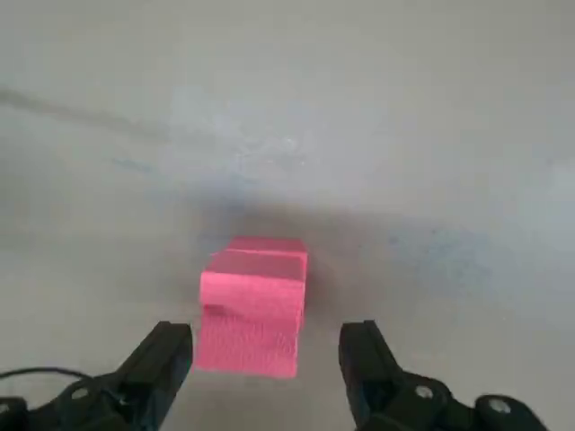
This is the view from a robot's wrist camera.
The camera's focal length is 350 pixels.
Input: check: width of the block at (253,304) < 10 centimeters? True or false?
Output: True
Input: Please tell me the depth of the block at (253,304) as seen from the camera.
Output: 19.8 centimeters
